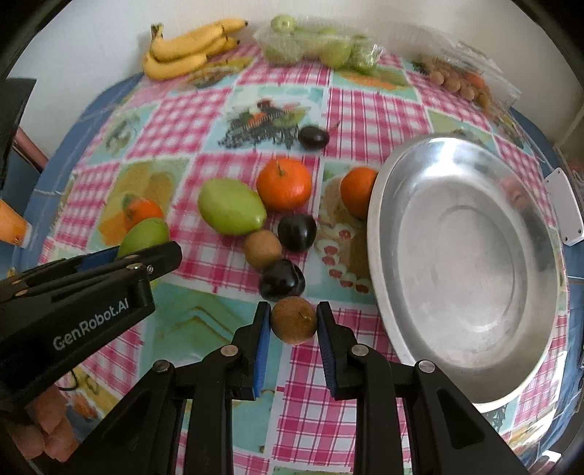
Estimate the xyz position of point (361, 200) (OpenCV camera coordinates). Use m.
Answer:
(0.048, -0.034, 0.143)

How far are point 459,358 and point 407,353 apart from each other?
7.8 centimetres

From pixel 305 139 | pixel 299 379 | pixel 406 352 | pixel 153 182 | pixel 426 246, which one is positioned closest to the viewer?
pixel 406 352

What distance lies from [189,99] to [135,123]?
3.87 inches

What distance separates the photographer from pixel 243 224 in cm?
14.4

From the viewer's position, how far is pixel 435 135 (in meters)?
0.150

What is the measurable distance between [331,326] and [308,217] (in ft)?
0.252

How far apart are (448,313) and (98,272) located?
213 mm

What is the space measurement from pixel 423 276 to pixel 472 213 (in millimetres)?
94

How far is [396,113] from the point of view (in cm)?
20.3

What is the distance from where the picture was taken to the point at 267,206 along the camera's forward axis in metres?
0.157

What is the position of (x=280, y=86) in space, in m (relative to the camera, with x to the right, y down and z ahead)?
(-0.013, -0.208, 0.228)

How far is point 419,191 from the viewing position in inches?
6.57

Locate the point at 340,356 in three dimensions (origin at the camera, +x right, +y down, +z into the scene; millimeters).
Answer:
(18, 39, 75)

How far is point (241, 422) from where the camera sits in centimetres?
12.3

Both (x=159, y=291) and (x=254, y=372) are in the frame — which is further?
(x=159, y=291)

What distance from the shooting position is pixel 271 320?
0.111 metres

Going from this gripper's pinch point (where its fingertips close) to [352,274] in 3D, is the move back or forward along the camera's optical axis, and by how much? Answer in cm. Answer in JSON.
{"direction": "forward", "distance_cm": 2.5}

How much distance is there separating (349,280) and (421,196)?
0.099m

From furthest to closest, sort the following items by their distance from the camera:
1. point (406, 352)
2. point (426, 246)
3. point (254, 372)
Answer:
point (426, 246), point (406, 352), point (254, 372)

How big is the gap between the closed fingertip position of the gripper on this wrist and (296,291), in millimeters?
13

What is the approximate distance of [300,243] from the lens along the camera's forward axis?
0.480 feet

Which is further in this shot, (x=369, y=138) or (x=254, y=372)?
(x=369, y=138)

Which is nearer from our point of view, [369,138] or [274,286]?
[274,286]

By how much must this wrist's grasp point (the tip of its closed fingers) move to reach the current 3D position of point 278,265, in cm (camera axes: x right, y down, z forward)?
(-0.9, -2.8, 0.7)

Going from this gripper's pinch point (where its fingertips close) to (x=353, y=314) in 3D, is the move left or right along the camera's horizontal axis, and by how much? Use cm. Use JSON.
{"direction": "right", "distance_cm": 4.2}

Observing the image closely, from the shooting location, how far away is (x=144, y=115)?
0.808 feet
